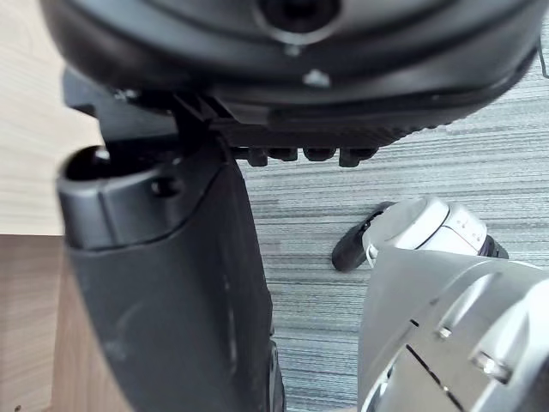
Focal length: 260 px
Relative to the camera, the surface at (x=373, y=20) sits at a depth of 3.9cm.
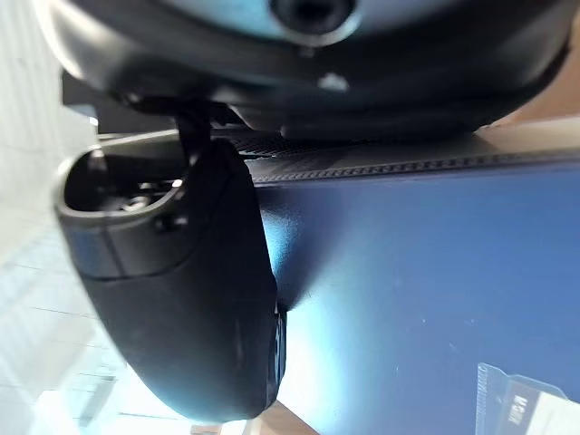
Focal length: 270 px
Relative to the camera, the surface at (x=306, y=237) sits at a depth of 8.1cm.
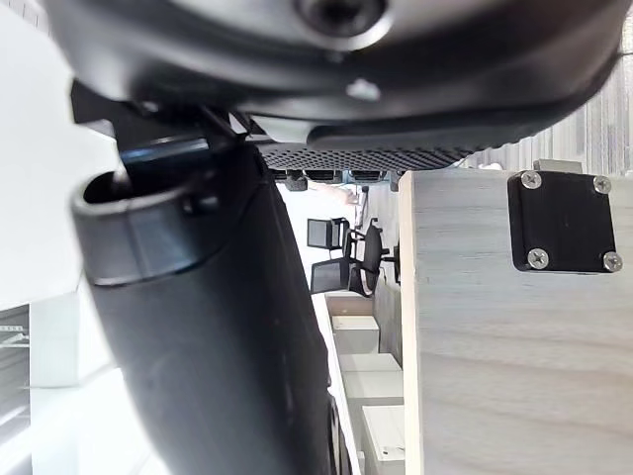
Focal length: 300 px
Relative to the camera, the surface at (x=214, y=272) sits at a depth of 4.9cm.
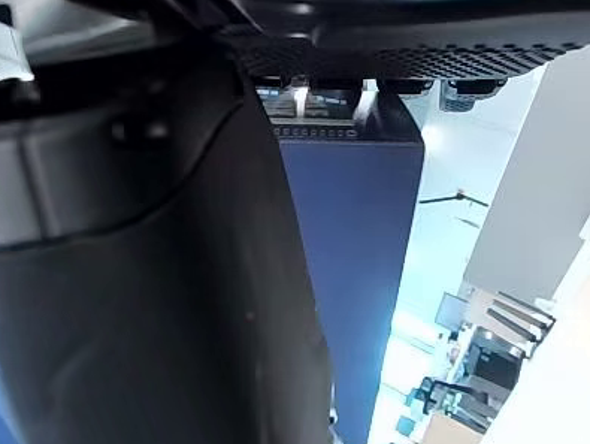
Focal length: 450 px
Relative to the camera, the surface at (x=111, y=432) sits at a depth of 6.9cm.
